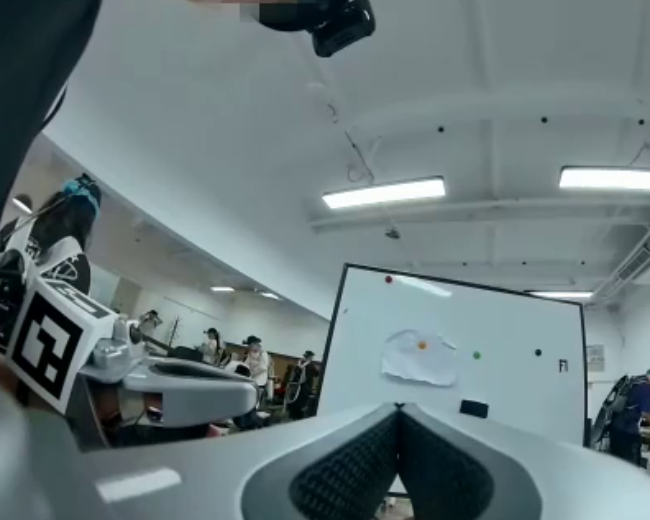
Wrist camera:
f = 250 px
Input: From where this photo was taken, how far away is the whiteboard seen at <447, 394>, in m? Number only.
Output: 0.772
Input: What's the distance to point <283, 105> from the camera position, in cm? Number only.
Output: 261.5
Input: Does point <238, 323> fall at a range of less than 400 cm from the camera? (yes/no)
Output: No.
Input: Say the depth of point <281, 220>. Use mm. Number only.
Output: 4488
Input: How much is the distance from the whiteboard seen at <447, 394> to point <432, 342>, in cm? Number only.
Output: 21.7
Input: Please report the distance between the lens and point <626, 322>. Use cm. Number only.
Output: 247.6
